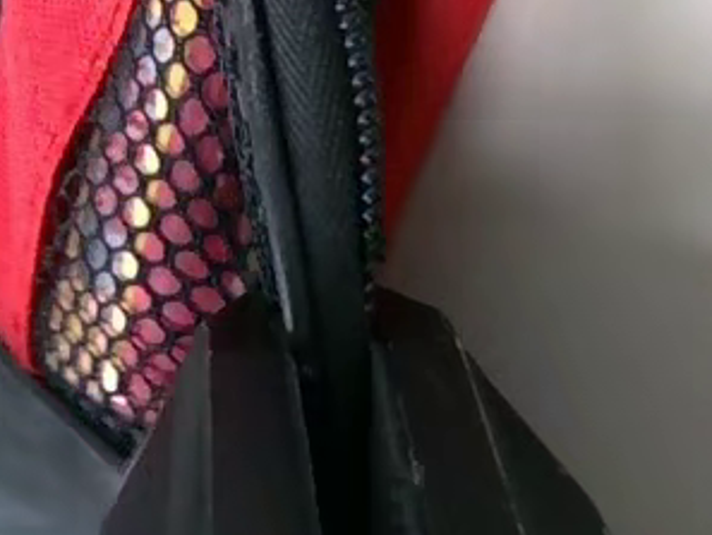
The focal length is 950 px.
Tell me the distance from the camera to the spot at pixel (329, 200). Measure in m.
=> The depth is 0.078 metres.
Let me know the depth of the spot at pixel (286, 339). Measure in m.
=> Maybe 0.080 metres.
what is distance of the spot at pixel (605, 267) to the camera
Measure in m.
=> The camera is 0.098 metres from the spot at pixel (605, 267).
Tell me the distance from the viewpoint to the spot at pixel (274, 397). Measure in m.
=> 0.071 metres, roughly.
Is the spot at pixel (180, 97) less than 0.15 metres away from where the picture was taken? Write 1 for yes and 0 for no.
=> 1
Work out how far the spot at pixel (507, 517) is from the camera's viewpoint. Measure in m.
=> Depth: 0.069 metres.
